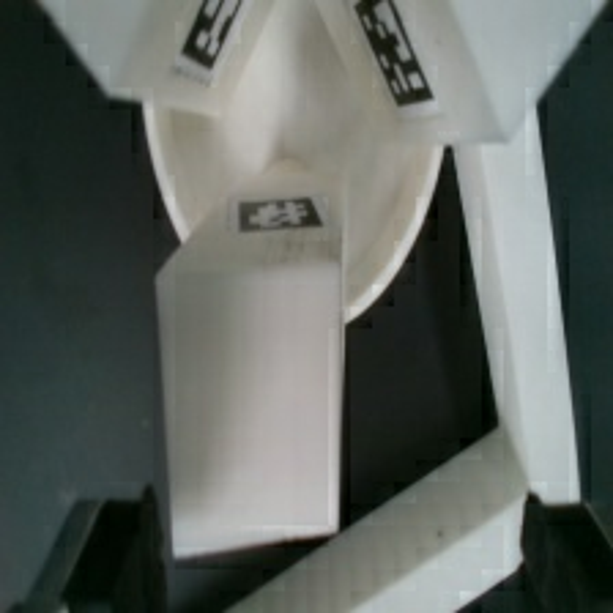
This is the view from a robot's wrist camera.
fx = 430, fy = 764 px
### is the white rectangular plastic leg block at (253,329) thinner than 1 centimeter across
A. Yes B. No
B

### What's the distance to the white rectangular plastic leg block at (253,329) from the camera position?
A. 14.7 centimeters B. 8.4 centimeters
B

